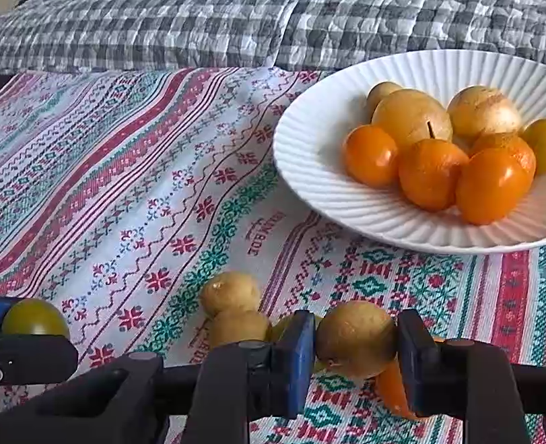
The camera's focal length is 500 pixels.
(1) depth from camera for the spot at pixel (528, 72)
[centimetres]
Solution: about 30.5 cm
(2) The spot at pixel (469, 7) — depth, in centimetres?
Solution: about 36.7 cm
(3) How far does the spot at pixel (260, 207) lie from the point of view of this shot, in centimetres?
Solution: about 29.9 cm
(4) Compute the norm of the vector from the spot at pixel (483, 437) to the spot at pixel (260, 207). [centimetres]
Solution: about 24.3 cm
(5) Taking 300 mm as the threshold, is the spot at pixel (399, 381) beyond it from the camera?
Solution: no
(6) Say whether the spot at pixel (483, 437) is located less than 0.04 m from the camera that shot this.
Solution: no
